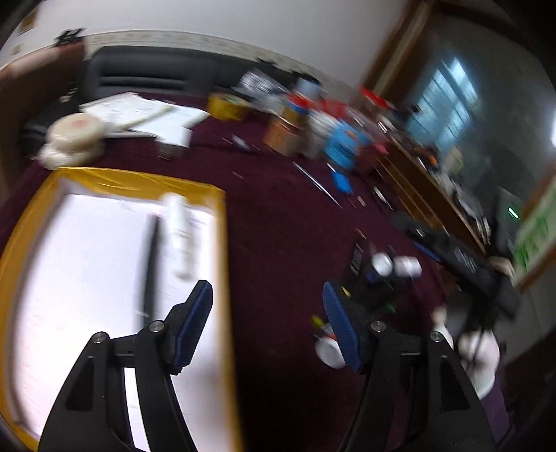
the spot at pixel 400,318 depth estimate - 0.268 meters
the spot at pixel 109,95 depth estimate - 0.818 meters
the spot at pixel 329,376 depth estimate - 0.178 meters
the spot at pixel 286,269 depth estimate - 0.256 meters
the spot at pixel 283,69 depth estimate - 1.317 meters
